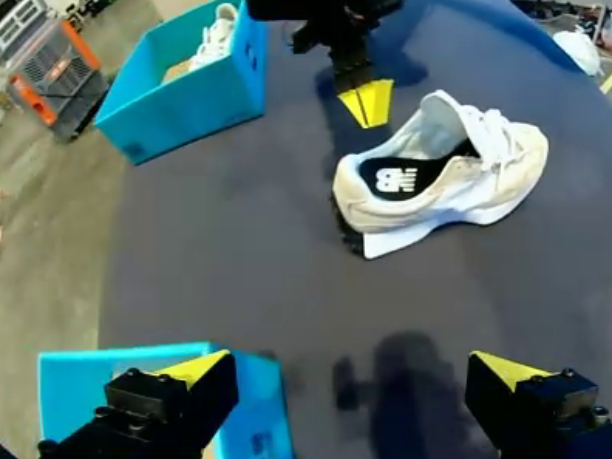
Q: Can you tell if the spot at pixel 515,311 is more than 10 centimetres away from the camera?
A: Yep.
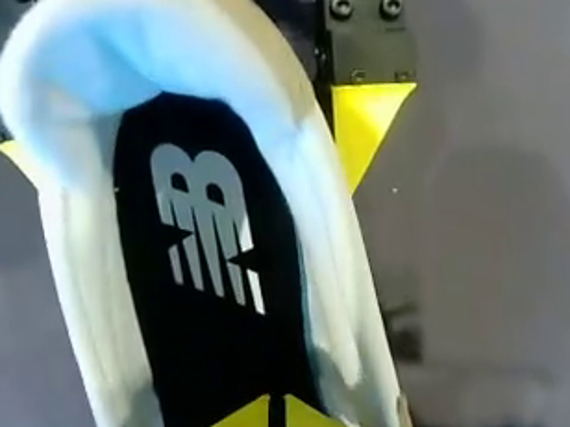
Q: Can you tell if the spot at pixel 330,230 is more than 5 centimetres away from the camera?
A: Yep.
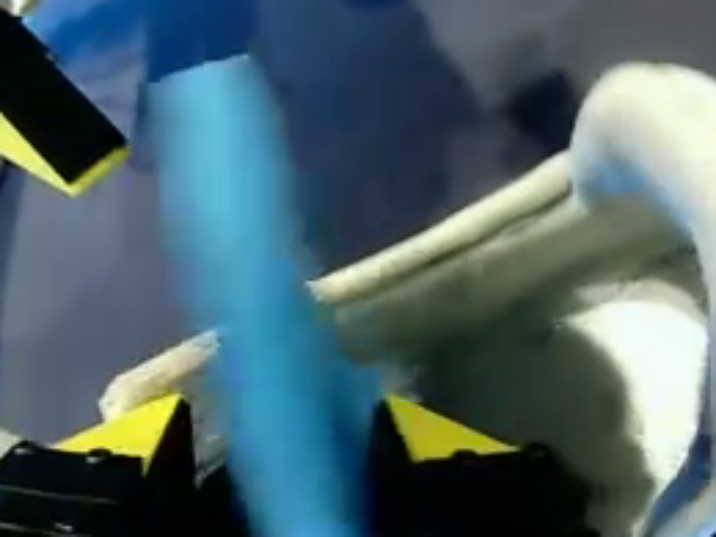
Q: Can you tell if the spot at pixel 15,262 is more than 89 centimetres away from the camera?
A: Nope.
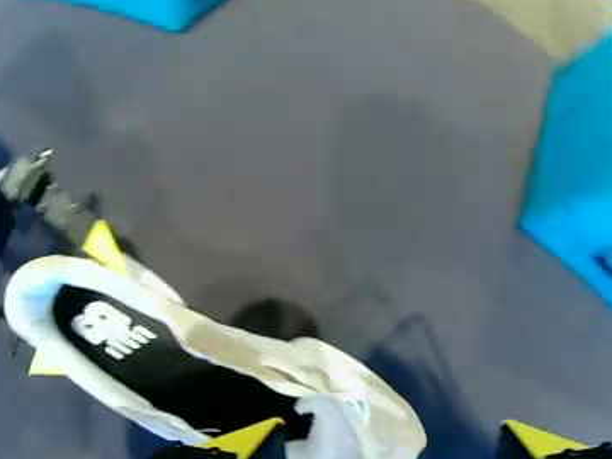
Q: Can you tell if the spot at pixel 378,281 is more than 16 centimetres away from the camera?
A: Yep.
